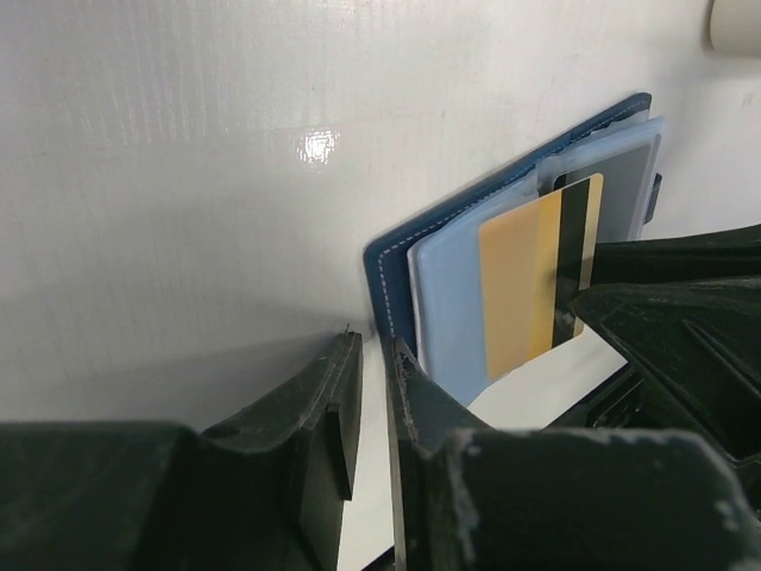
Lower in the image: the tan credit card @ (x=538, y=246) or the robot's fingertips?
The robot's fingertips are lower in the image.
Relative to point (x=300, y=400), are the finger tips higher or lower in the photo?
In the photo, the finger tips appear higher than point (x=300, y=400).
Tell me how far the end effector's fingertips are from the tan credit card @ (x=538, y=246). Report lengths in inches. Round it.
Around 3 inches, I'd say.
